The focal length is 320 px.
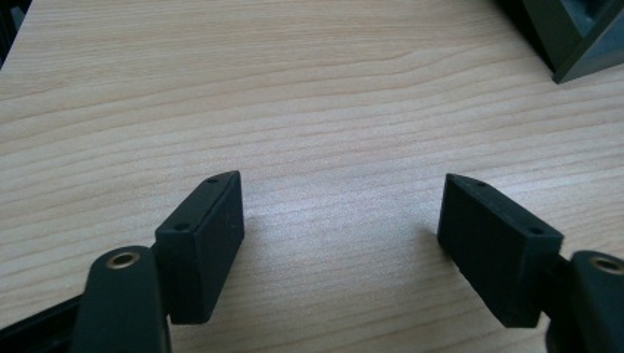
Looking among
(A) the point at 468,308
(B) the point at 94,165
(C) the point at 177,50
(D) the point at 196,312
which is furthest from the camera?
(C) the point at 177,50

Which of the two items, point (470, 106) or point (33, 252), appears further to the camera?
point (470, 106)

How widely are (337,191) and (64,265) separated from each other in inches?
3.69

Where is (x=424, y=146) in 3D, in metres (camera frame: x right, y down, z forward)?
(0.045, -0.012, 0.127)

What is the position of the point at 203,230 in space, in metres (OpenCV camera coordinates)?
(-0.022, 0.011, 0.065)

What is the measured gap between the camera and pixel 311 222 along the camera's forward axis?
11.1cm

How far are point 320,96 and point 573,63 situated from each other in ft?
0.356

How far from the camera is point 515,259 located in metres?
0.064

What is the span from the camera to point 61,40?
0.508 ft

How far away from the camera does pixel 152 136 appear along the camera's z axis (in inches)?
5.03

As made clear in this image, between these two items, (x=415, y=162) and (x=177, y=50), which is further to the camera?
(x=177, y=50)

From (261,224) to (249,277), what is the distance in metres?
0.018

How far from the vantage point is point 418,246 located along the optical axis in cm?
10.7

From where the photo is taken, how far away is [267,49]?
15.4 centimetres

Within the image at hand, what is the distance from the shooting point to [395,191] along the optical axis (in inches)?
4.59

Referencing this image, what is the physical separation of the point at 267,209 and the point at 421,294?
0.058 m

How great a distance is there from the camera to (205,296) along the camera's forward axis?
0.067m

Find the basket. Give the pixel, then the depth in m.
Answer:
[580, 37], 0.130 m
